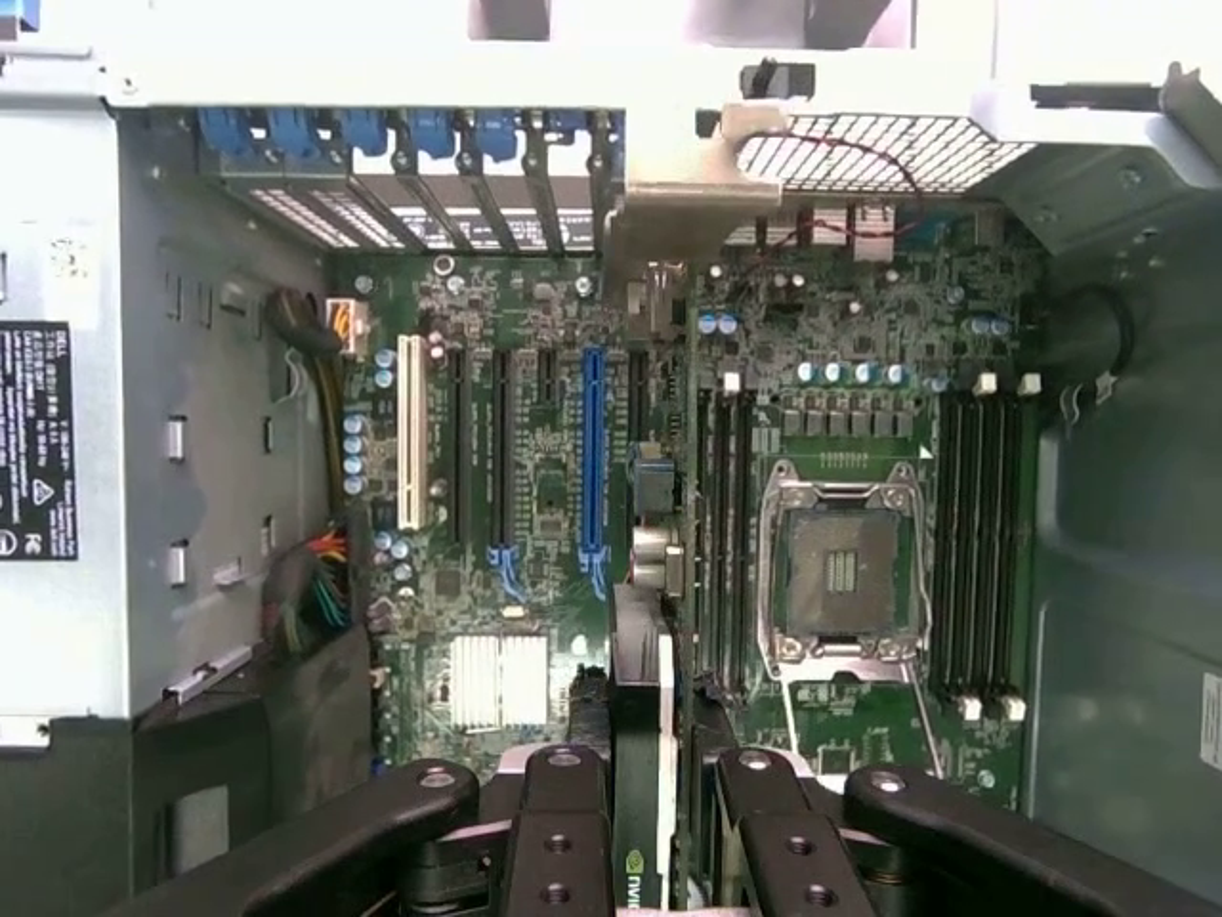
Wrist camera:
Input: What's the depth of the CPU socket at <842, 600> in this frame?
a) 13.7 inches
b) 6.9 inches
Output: a)
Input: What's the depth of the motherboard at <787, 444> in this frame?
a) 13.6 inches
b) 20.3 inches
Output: a)
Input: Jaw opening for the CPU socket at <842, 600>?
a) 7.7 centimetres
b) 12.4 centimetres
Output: a)
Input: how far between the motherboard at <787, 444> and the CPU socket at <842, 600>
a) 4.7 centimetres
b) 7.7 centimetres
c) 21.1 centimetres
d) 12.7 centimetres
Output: b)
